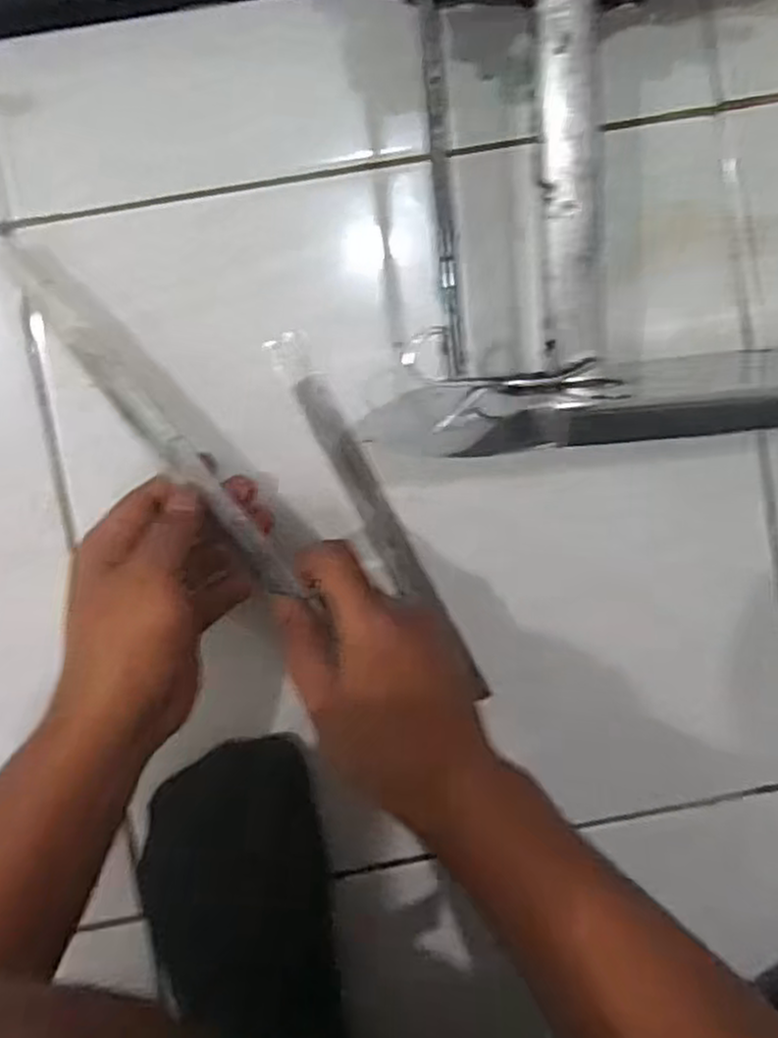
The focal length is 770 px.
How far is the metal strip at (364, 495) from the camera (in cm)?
44.2
